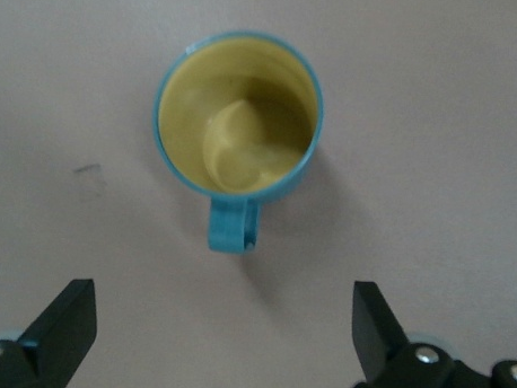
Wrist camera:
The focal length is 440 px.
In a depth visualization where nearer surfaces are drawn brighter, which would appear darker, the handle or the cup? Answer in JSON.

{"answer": "the cup"}

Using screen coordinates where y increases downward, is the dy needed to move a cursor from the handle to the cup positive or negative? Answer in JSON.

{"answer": "negative"}

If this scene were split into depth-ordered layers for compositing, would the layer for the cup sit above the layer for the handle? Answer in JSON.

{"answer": "no"}

